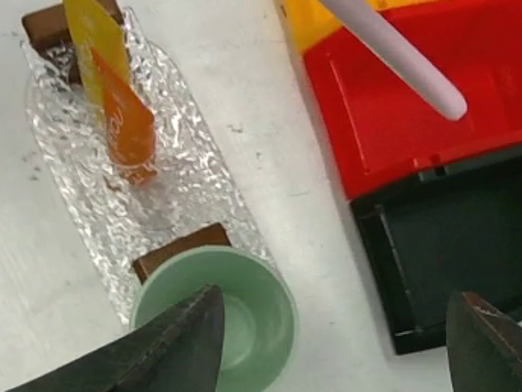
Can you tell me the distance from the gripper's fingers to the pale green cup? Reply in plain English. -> 0.239m from the fingertips.
